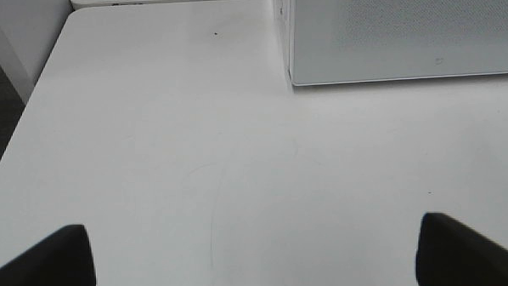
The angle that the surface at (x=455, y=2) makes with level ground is 90 deg.
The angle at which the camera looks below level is 47 deg.
